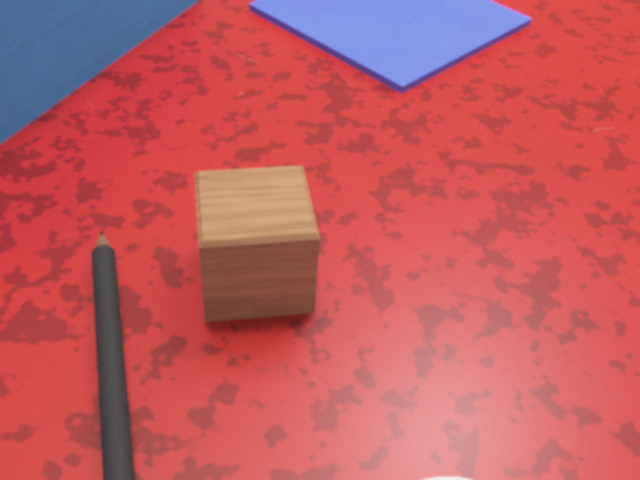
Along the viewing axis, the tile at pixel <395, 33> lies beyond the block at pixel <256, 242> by 16.4 cm.
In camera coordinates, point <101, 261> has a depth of 24.1 cm.
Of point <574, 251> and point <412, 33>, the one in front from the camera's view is point <574, 251>.
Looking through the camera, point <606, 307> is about 24.9 cm away.
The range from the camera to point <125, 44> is 35.3 cm.
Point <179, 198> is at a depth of 27.9 cm.
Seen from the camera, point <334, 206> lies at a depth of 28.0 cm.
